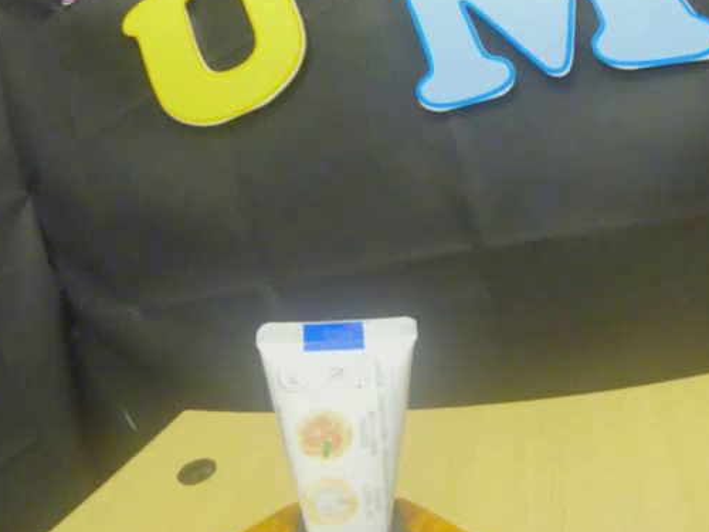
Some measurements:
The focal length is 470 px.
the spot at (393, 344) camera depth (cm): 10.3
the spot at (64, 13) camera depth (cm): 62.0
the spot at (441, 73) camera depth (cm): 46.4
